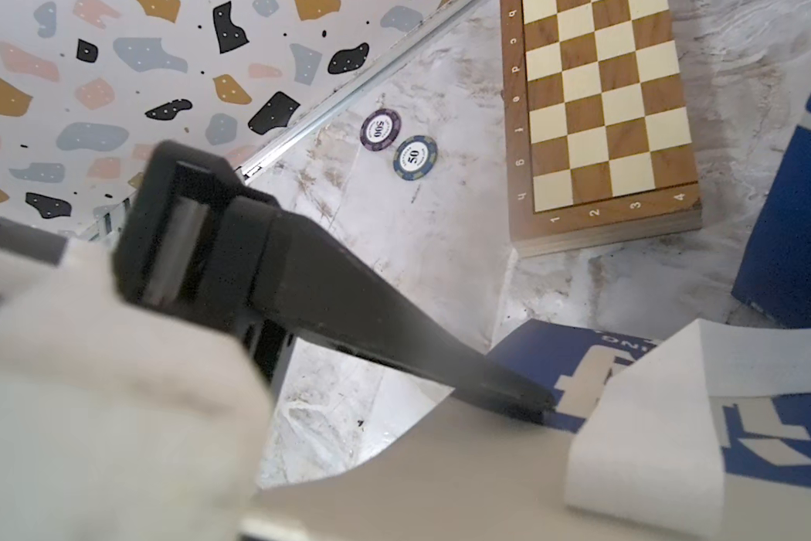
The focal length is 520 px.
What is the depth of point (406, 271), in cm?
41.3
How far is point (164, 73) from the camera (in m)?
0.495
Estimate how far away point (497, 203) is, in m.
0.399
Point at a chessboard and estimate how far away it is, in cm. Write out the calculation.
Pixel: (600, 156)
Edges: (503, 95), (679, 67)
Size in the image = √((679 − 503)² + (95 − 67)²) = 178 px
Real size ≈ 12.0 cm
Distance = focal length × real size ÷ size in the image = 520 × 12.0 ÷ 178 = 35.1 cm
